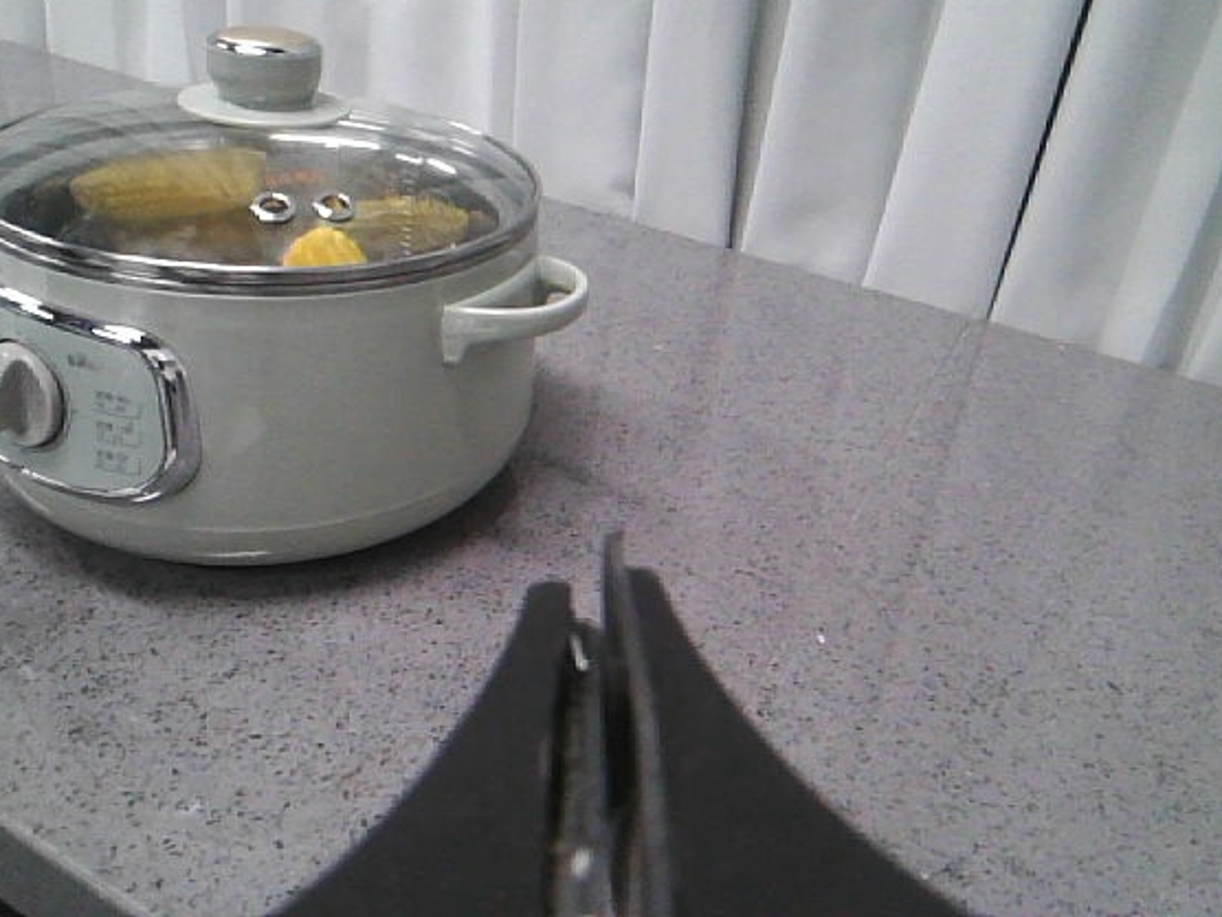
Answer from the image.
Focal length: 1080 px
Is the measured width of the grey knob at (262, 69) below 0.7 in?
no

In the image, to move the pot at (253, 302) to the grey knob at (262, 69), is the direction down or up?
up

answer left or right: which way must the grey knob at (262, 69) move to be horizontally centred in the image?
right

